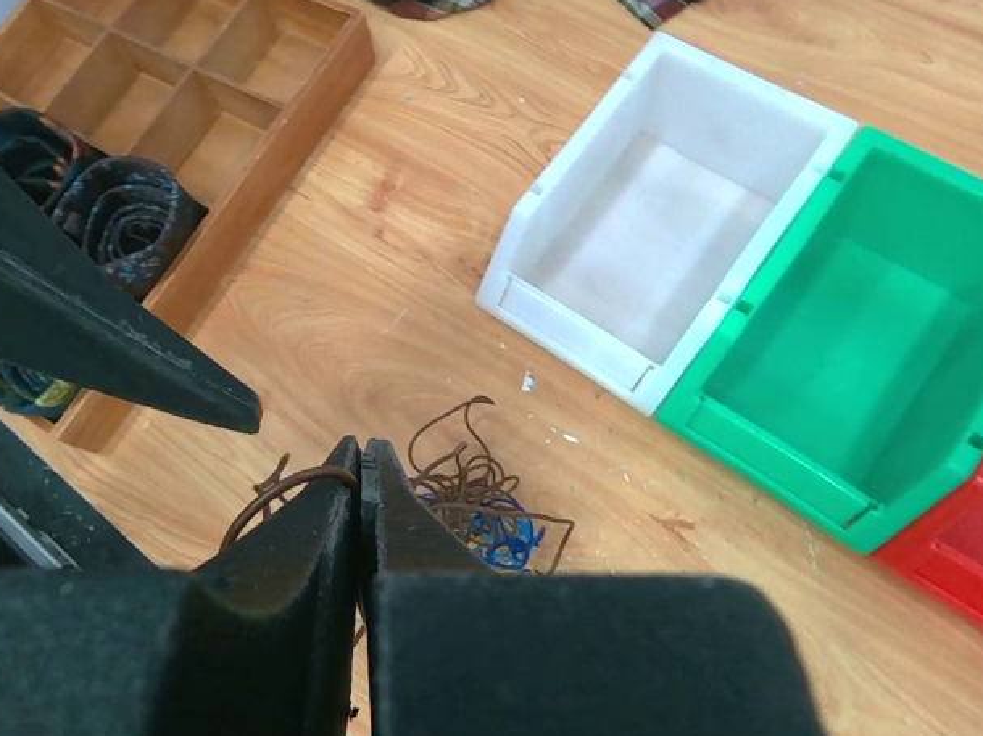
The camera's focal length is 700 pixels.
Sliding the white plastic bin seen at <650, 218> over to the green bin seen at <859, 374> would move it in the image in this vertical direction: down.
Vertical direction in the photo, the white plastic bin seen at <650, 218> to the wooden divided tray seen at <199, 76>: up.
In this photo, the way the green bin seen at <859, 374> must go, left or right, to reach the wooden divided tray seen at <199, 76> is left.
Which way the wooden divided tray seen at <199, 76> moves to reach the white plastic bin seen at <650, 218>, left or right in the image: right.
